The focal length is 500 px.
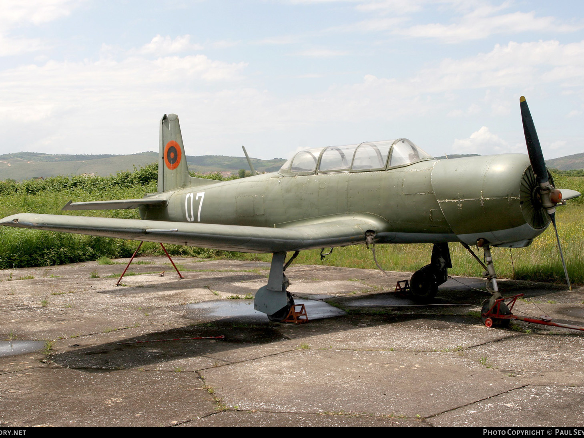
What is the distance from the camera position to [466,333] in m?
6.24

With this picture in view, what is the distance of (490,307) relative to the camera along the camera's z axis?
21.3ft

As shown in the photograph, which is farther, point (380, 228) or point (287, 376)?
point (380, 228)

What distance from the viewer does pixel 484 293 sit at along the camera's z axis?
355 inches

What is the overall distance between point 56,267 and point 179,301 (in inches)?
261

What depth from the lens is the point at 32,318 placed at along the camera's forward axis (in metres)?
7.61

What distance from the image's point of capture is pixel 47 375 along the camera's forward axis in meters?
4.97

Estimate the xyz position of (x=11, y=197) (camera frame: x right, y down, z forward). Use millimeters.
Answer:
(-10674, -816, 19092)

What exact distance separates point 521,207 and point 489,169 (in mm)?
621

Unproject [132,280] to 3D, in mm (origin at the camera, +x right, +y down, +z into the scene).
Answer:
(-3555, 1377, 11177)

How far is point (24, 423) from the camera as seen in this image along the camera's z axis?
3776 mm

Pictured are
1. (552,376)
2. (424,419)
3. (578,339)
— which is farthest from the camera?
(578,339)

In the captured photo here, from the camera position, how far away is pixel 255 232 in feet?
21.1

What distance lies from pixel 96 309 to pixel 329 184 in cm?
433

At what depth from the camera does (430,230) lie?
7230 mm

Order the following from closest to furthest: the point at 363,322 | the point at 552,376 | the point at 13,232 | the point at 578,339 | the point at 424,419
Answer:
the point at 424,419 < the point at 552,376 < the point at 578,339 < the point at 363,322 < the point at 13,232

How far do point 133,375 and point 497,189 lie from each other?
15.8ft

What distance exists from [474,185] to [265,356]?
11.4ft

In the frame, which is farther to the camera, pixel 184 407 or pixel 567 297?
pixel 567 297

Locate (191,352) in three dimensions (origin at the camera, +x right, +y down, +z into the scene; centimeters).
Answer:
(-114, 152, 572)

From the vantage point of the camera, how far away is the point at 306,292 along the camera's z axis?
9.66 m

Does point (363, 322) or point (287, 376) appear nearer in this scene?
point (287, 376)

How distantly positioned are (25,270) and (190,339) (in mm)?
8817
